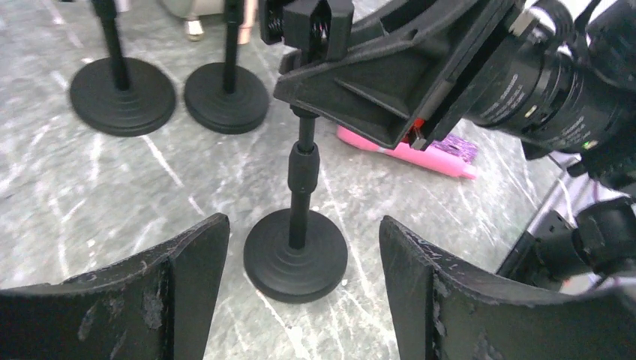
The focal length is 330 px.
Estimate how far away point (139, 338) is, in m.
0.075
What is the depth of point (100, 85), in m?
0.365
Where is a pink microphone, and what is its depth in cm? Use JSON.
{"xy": [433, 159], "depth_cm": 48.1}
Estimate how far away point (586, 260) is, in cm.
42.1
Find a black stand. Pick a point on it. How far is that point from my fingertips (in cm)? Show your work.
Where the fingertips would meet: at (303, 220), depth ≈ 14.9 cm
Black stand: at (122, 90), depth ≈ 37.0 cm
Ahead = object depth - fingertip depth = 37.0 - 14.9 = 22.1 cm
Right of the fingertips ≈ -21.8 cm
Down from the fingertips ≈ -12.3 cm
Distance = sqrt(ahead^2 + right^2 + down^2) = sqrt(22.1^2 + (-21.8)^2 + (-12.3)^2) = 33.4 cm
